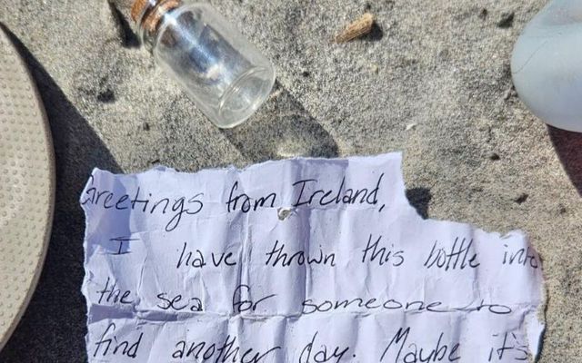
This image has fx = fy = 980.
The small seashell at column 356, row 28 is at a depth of twenty-eight centimetres.
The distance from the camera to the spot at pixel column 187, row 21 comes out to twenty-seven centimetres.
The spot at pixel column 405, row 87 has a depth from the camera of twenty-eight centimetres.
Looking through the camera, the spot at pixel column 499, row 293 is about twenty-eight centimetres away.
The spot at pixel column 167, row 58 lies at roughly twenty-eight centimetres from the camera.
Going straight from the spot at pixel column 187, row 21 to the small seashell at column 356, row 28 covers five centimetres.
